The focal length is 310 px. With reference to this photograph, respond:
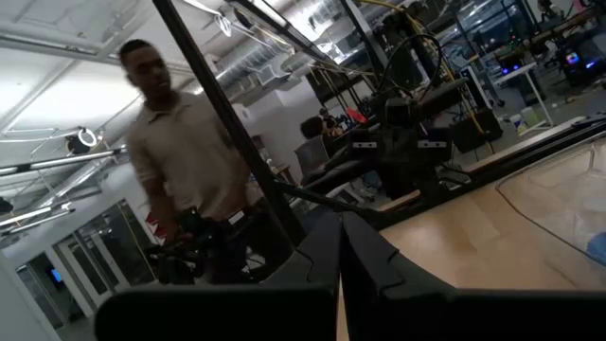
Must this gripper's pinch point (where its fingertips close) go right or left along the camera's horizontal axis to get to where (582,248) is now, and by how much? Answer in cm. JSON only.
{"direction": "right", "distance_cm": 30.6}

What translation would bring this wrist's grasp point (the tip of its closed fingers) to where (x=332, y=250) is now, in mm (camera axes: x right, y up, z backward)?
(-4, 0, 35)

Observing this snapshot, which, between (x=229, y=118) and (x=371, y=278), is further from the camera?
(x=229, y=118)

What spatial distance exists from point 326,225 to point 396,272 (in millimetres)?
30

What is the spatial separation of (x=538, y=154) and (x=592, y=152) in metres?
0.10

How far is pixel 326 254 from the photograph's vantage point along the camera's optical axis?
0.07m

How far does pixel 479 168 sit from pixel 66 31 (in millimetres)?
3600

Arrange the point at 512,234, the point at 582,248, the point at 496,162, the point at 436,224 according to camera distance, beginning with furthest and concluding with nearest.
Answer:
the point at 496,162 → the point at 436,224 → the point at 512,234 → the point at 582,248

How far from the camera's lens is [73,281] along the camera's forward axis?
465.8cm

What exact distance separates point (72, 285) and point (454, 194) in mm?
5835

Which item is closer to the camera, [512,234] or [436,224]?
[512,234]

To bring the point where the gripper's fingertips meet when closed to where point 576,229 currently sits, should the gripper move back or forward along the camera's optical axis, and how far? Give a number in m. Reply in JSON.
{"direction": "forward", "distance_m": 0.268}

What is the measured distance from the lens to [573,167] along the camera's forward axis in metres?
0.52

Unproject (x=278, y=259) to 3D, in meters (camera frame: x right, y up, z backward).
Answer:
(-0.077, -0.253, -0.892)

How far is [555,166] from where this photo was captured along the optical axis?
1.835 ft

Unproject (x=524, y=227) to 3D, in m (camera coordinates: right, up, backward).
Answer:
(0.315, -0.080, -0.435)

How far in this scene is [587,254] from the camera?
0.33 meters

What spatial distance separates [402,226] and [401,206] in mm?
98

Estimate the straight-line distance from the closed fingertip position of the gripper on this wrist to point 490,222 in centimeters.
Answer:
48.7

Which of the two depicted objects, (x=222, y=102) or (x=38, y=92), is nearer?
(x=222, y=102)

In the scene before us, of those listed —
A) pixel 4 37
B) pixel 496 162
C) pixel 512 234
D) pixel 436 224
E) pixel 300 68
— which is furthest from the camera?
pixel 300 68

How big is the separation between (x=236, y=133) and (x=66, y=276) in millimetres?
5512

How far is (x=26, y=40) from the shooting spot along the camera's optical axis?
2600 mm

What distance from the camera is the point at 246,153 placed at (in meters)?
0.75

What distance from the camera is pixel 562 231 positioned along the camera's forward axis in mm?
386

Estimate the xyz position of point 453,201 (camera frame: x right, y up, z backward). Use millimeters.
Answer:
(317, -62, -654)

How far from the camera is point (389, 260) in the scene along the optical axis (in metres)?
0.07
